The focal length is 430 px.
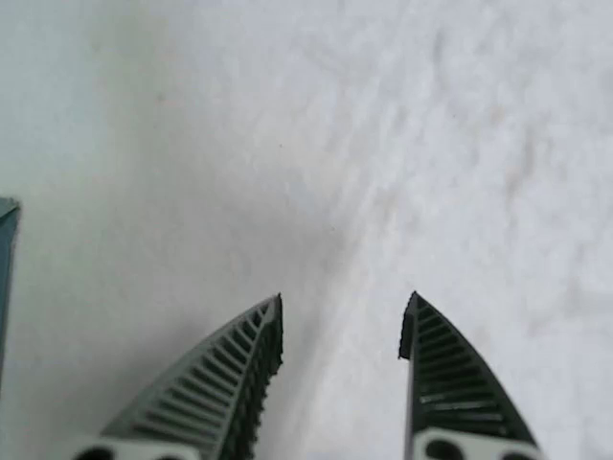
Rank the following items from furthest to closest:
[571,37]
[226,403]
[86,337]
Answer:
[86,337] > [571,37] > [226,403]

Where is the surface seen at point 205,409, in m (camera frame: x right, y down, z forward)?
(-0.021, 0.036, 0.089)

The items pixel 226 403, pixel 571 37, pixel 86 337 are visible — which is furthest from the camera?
pixel 86 337

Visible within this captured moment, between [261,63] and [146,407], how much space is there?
125 millimetres

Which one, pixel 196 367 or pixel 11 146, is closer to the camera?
pixel 196 367

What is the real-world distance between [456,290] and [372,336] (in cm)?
3.3

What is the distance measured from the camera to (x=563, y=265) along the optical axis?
0.477 feet

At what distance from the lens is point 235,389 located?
3.64 inches

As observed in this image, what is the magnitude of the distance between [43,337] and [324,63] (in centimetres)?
15.2

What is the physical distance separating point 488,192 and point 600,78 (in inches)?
2.06

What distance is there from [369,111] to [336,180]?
0.027 metres

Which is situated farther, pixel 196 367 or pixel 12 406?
pixel 12 406

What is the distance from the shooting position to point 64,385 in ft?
0.558

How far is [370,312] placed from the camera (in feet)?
0.505

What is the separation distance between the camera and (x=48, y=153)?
0.575 ft

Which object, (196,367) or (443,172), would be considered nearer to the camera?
(196,367)

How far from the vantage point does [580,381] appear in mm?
143

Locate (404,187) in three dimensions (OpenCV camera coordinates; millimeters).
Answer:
(35, -16, 154)

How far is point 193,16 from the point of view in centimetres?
16.8

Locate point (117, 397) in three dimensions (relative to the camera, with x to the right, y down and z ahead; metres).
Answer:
(-0.073, 0.063, 0.167)

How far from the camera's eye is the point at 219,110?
16.5 centimetres

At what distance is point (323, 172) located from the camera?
0.158 metres

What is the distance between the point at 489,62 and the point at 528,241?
63 mm
